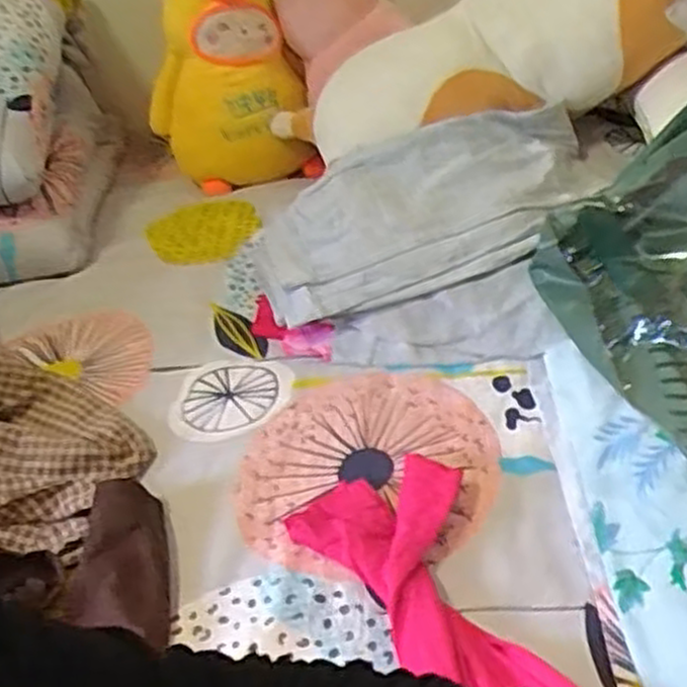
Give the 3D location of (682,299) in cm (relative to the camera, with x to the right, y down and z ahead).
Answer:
(33.9, -4.3, 79.3)

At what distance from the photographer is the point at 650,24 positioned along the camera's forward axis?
1020 millimetres

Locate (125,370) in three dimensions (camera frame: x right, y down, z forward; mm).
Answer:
(-263, 32, 1024)

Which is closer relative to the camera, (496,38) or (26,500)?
(26,500)

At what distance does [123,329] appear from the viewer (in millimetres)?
1038

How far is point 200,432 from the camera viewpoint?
91.3 centimetres

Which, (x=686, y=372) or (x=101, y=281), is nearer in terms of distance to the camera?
(x=686, y=372)

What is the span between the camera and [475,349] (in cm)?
94.4

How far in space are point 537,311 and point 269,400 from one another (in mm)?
323

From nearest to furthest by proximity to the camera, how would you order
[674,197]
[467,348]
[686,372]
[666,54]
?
[686,372]
[674,197]
[467,348]
[666,54]

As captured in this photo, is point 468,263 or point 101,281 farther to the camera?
point 101,281

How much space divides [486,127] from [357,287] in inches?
11.75

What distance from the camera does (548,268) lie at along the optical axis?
0.892 metres

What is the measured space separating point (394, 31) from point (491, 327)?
480 mm

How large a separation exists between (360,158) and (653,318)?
0.461 metres

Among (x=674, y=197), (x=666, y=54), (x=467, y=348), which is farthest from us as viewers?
(x=666, y=54)

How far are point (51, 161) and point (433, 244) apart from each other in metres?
0.555

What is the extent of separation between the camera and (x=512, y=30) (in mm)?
1000

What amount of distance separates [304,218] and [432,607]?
503mm

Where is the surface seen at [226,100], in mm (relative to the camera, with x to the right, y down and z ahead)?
(-175, -362, 1208)

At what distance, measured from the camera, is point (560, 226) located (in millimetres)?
874

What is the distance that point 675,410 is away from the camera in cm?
72.7

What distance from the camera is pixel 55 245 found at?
43.60 inches
